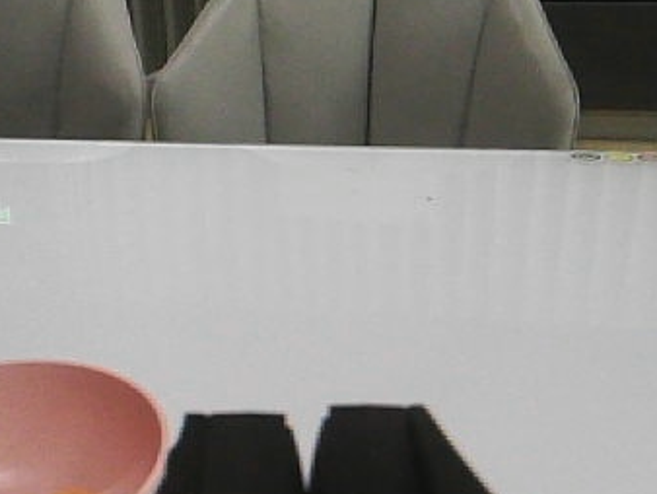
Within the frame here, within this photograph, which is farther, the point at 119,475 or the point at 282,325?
the point at 282,325

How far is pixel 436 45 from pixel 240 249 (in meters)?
0.550

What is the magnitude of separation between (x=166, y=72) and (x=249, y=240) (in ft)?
1.560

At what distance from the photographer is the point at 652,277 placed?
0.637 meters

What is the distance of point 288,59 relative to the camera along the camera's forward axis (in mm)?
1159

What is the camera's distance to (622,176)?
32.10 inches

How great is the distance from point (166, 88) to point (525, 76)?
1.326ft

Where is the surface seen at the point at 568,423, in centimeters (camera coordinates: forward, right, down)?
(48.2, 11.8, 8.6)

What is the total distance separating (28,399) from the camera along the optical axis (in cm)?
41.1

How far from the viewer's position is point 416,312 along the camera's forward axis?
58.7cm

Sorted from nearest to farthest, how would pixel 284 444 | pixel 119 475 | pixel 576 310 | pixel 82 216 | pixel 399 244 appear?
pixel 284 444 → pixel 119 475 → pixel 576 310 → pixel 399 244 → pixel 82 216

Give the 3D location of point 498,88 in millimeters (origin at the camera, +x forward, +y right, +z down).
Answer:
(1081, 191, -178)

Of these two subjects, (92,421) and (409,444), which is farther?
(92,421)

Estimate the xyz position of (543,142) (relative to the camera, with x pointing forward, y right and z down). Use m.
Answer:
(1.044, 0.231, -0.113)

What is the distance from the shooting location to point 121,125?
43.21 inches

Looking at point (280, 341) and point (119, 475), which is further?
point (280, 341)

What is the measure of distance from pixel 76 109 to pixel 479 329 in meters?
0.729

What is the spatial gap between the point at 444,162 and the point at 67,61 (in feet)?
1.765

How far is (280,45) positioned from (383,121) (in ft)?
0.513

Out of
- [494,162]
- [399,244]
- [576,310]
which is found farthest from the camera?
[494,162]

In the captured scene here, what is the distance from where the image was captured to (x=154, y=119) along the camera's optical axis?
109.5 cm

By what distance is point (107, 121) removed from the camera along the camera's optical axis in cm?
110.9

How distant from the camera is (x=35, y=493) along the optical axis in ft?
1.327
